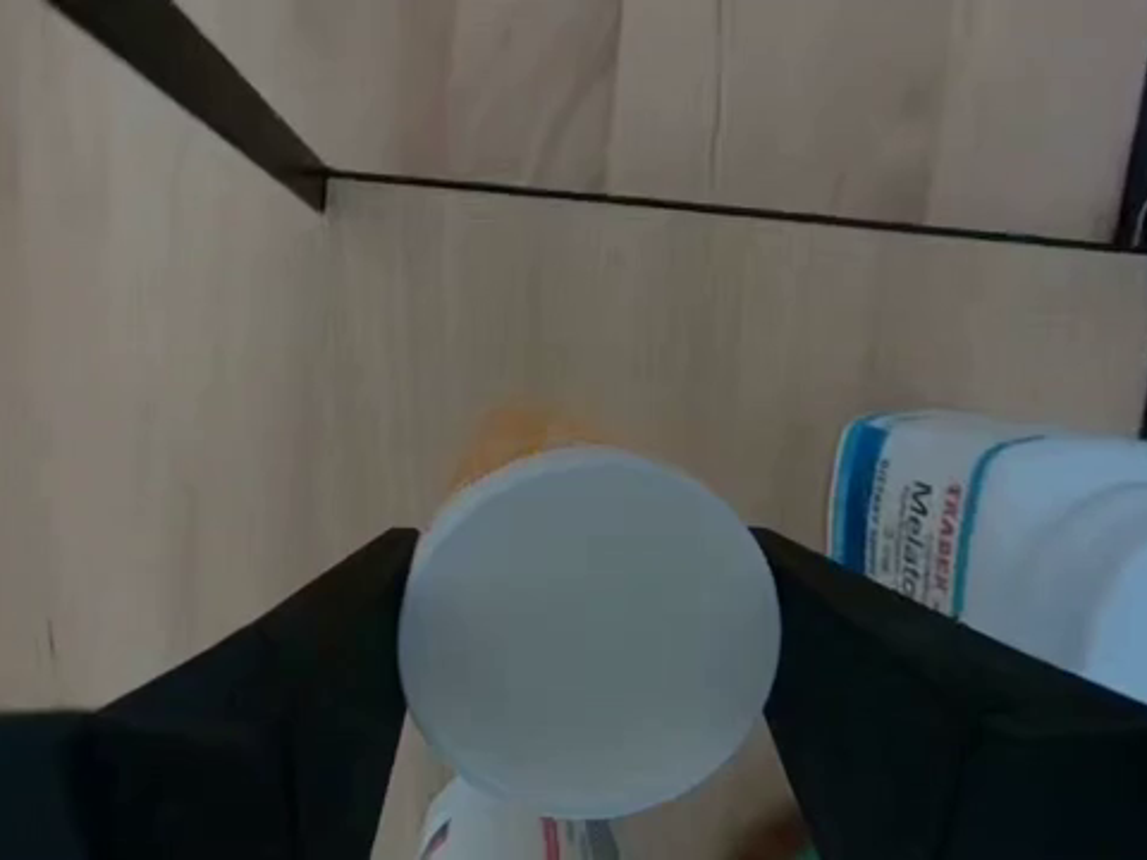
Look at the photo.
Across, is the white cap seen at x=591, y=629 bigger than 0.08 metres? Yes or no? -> no
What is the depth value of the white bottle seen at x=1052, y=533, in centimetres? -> 11.4
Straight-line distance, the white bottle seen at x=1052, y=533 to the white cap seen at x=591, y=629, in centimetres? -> 7.6
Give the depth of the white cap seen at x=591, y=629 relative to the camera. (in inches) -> 3.4
